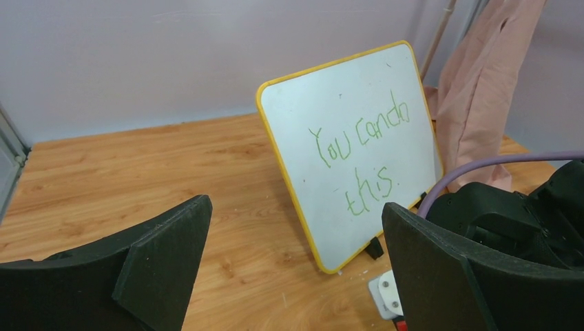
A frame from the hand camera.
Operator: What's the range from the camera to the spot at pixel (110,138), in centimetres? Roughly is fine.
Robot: 65
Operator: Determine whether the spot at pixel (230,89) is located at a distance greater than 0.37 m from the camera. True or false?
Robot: True.
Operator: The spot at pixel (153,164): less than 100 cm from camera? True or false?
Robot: True.
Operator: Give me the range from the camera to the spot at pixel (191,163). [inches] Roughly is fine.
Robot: 24
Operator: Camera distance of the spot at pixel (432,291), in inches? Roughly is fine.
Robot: 4
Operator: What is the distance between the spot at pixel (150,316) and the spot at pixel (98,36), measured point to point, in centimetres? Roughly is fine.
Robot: 66
